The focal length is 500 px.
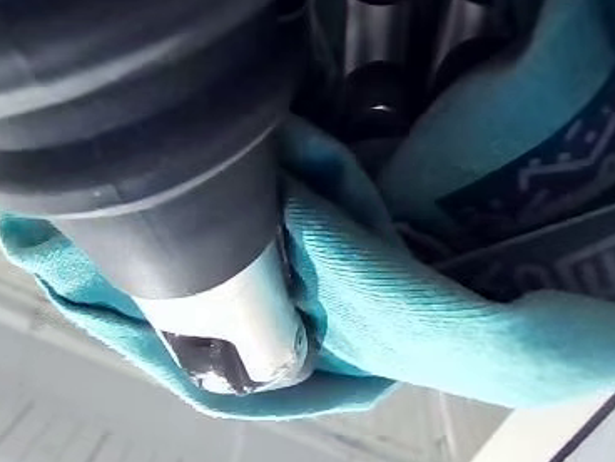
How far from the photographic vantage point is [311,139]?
70mm

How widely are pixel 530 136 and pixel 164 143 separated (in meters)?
0.05

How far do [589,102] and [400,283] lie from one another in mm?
38

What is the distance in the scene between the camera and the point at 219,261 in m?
0.07

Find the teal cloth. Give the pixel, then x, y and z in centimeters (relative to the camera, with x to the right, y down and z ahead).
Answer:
(437, 312), at (1.8, 1.1, 7.1)

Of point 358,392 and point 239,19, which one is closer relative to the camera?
point 239,19

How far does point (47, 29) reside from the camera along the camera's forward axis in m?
0.04

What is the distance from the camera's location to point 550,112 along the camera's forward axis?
0.07m

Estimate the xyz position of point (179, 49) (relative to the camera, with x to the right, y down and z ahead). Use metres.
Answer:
(-0.013, -0.019, 0.052)

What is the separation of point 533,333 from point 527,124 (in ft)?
0.10

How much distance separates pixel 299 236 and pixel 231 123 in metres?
0.02

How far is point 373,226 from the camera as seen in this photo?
0.234 feet

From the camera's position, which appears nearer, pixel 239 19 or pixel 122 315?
pixel 239 19

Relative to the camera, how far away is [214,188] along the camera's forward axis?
60 millimetres

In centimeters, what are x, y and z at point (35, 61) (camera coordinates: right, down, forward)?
(-2.6, -1.6, 4.6)

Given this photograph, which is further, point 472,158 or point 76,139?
point 472,158

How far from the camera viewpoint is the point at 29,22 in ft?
0.15

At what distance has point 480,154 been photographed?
2.98 inches
